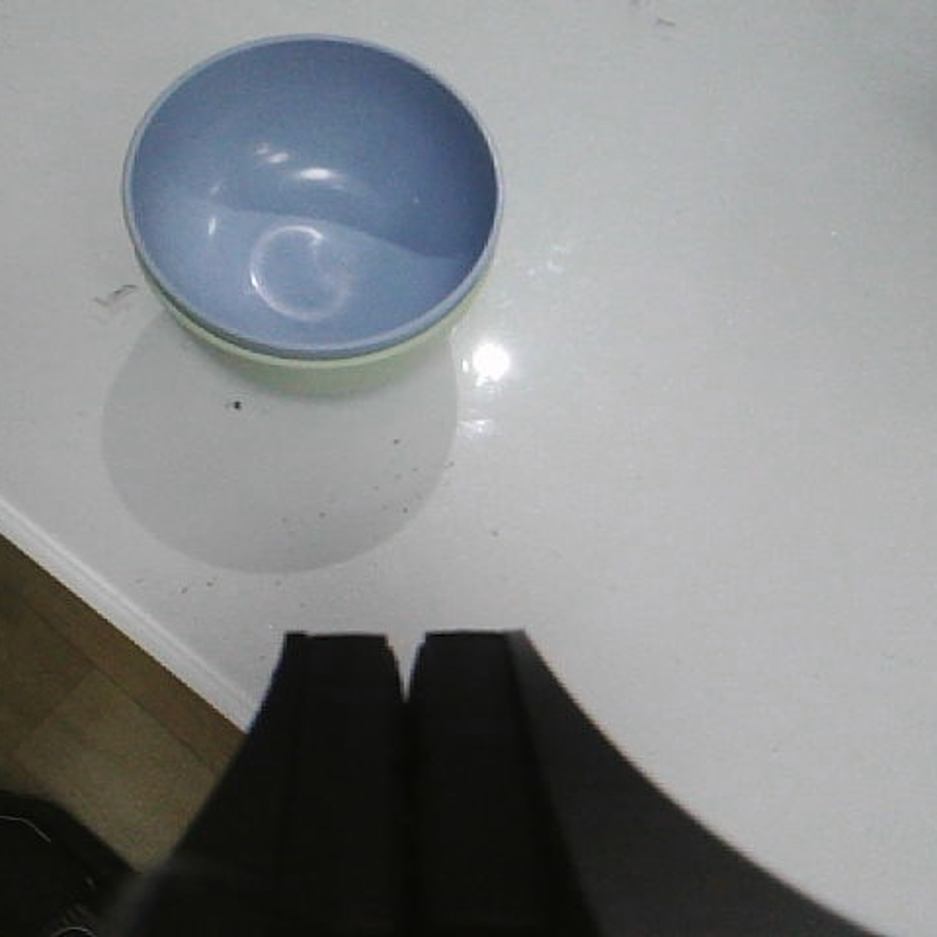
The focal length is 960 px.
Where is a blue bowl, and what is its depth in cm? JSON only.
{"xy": [313, 194], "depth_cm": 39.9}
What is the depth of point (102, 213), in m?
0.425
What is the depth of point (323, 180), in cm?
39.9
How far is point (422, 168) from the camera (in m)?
0.385
